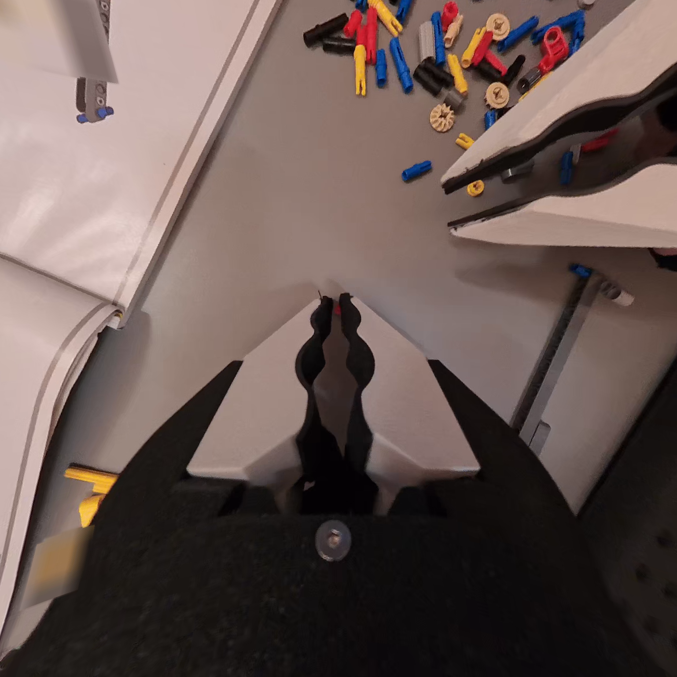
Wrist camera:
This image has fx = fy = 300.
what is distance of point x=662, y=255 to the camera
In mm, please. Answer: 105 mm
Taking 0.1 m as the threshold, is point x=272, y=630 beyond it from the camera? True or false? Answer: false
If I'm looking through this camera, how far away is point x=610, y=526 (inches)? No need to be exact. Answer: 6 in
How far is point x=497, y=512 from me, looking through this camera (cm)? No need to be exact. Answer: 6 cm
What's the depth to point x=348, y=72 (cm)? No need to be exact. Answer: 15 cm
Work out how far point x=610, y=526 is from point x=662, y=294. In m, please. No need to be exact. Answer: 0.14 m
